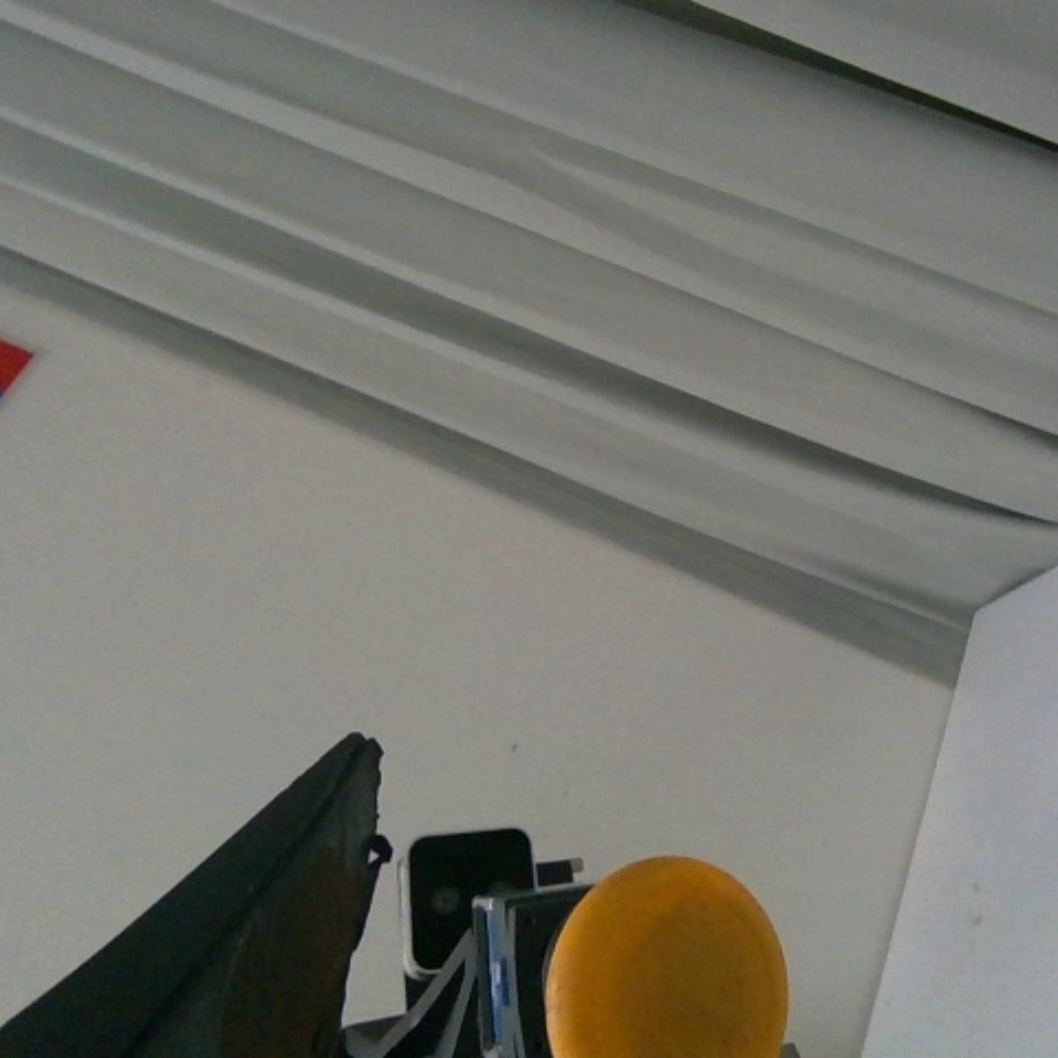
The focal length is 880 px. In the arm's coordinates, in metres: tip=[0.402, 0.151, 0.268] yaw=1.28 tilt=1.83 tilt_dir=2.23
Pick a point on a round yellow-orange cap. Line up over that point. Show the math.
Round yellow-orange cap: pixel (668, 959)
Where the gripper would land: right of the image
Gap right in the image ≈ -0.030 m
Gap up in the image ≈ 0.023 m
Image right, in the arm's axes = (cos(yaw), sin(yaw)) = (cos(1.28), sin(1.28)) = (0.287, 0.958)
Image up, in the arm's axes = (-sin(yaw), cos(yaw)) = (-0.958, 0.287)
Move = gap right · image right + gap up · image up = -0.030 · (0.287, 0.958) + 0.023 · (-0.958, 0.287) = (-0.031, -0.022) m
Target = tip + move = (0.402, 0.151) + (-0.031, -0.022) = (0.371, 0.129) m
Length of the move = √((-0.031)² + (-0.022)²) = 0.038 m
Lined up before moving (within 0.02 m)? 0.038 ≥ 0.02, so no
